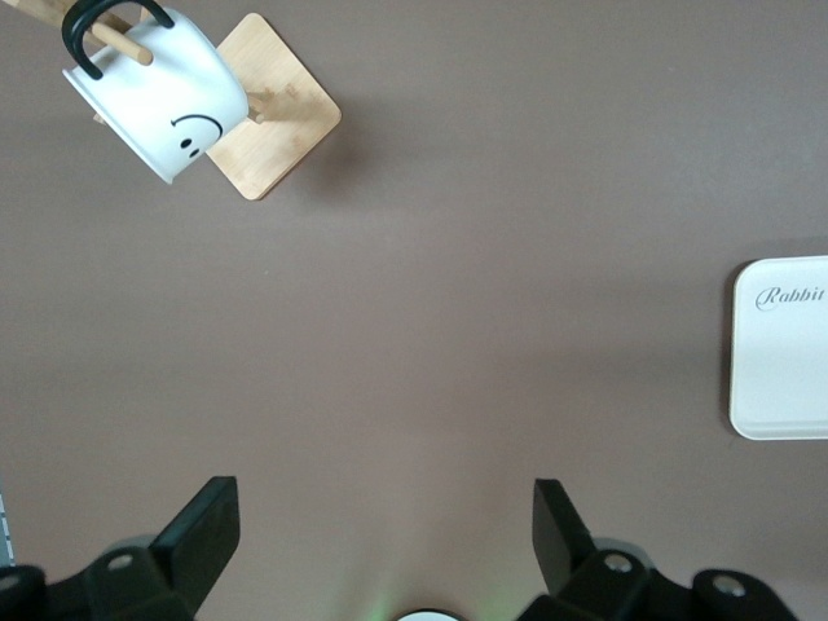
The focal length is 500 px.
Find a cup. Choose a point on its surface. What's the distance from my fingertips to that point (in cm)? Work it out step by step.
Where the fingertips would meet: at (386, 505), depth ≈ 16.4 cm
Cup: at (171, 109), depth ≈ 33.2 cm
Forward = object depth - fingertip depth = 33.2 - 16.4 = 16.8 cm
Right of the fingertips ≈ -15.5 cm
Down from the fingertips ≈ -20.0 cm
Total distance = √(forward² + right² + down²) = √(16.8² + (-15.5)² + (-20.0)²) = 30.4 cm
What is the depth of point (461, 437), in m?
0.654
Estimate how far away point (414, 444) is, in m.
0.663
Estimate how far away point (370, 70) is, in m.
0.586
